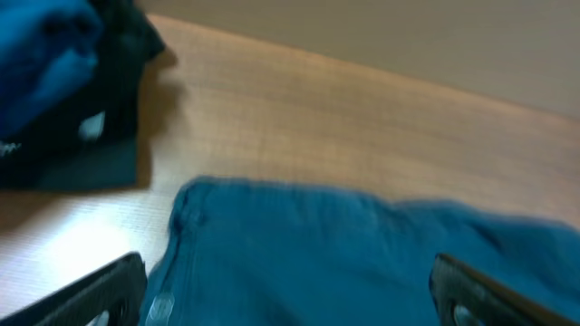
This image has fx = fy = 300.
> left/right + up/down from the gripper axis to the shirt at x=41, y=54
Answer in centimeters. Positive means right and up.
[-18.0, 5.0]
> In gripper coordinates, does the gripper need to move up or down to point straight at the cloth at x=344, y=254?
down
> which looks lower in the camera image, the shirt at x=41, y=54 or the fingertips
the fingertips
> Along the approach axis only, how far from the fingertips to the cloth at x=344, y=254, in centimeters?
15.0
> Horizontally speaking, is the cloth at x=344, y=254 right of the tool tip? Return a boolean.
true
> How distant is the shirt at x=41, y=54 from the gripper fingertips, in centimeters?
24.2
